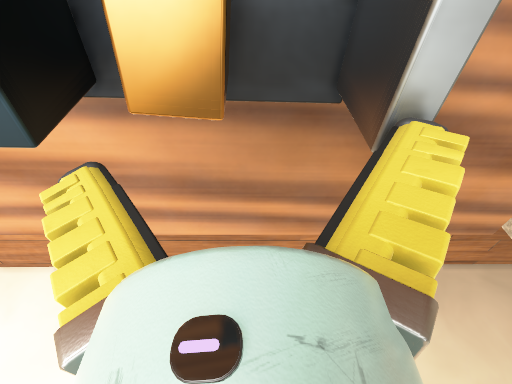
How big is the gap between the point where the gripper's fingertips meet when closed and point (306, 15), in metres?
0.083

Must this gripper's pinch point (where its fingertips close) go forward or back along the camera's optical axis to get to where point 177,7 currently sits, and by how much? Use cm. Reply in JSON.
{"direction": "back", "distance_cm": 3.1}

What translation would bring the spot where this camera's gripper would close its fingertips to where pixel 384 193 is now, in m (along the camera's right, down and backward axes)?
(0.039, 0.010, 0.044)

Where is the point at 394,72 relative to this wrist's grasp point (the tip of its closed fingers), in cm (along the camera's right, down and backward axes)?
(5.3, -3.3, 2.1)

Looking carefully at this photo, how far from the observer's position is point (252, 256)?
1.78 inches

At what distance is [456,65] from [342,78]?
0.212 ft

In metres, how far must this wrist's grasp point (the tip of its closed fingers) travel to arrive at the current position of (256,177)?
0.114

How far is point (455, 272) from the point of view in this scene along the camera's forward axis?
1794mm

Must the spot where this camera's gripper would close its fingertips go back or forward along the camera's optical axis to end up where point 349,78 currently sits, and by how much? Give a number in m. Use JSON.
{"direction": "forward", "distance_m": 0.020}

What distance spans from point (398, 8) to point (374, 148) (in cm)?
4.9

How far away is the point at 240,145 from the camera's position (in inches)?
8.18

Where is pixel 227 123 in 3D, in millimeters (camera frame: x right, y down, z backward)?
(-20, -49, -194)

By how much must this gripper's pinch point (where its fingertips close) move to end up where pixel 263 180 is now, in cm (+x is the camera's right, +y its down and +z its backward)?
(1.0, 0.0, -11.6)

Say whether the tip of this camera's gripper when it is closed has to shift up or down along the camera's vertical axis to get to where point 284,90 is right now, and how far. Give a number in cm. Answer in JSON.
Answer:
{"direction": "up", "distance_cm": 5.0}

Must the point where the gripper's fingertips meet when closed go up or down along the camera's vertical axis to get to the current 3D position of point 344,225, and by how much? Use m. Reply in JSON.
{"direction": "down", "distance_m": 0.018}

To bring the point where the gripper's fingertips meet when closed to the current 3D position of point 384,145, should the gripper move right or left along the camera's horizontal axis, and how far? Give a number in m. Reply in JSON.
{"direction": "right", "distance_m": 0.048}

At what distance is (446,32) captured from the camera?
82 millimetres

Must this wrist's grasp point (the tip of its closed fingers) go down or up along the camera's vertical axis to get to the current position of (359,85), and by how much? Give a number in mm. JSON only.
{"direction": "up", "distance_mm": 40}

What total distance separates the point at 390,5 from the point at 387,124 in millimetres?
43

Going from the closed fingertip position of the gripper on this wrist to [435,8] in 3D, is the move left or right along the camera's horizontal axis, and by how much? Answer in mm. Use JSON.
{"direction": "right", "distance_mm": 55}
